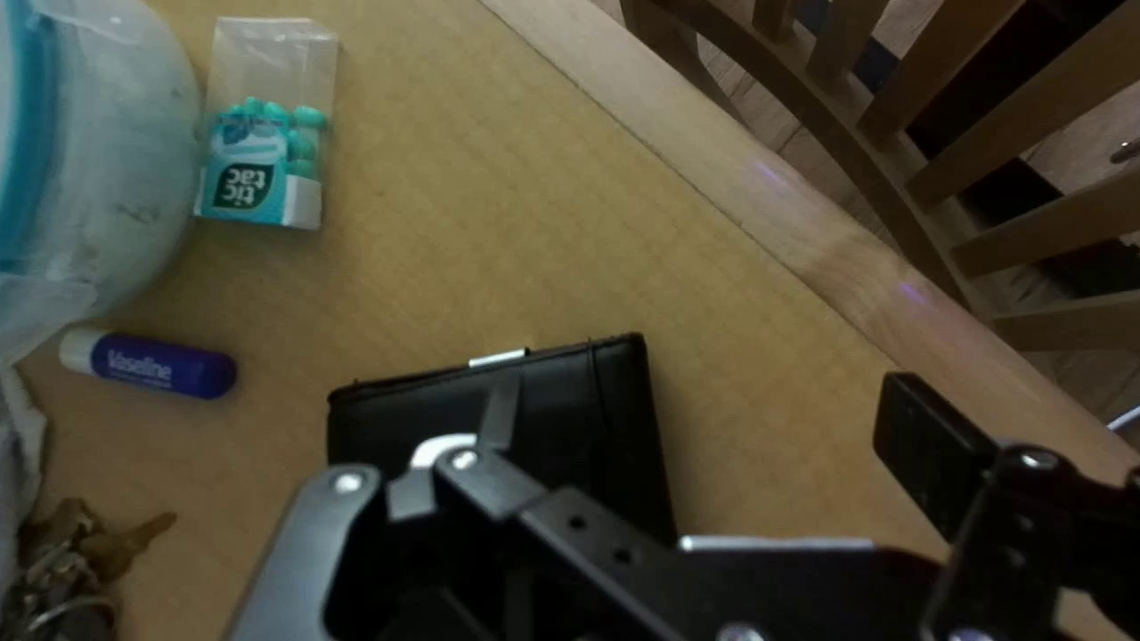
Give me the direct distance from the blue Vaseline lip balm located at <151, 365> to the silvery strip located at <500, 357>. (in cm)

13.4 cm

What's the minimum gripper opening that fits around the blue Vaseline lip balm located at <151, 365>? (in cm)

Around 1.8 cm across.

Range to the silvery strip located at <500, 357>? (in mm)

The camera is 216 mm from the silvery strip located at <500, 357>.

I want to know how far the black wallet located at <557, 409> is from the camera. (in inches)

Estimated at 7.7 in.

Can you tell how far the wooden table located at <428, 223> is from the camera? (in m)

The wooden table located at <428, 223> sits about 0.230 m away.

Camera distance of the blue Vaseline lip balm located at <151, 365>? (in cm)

Somewhere near 24.1 cm.

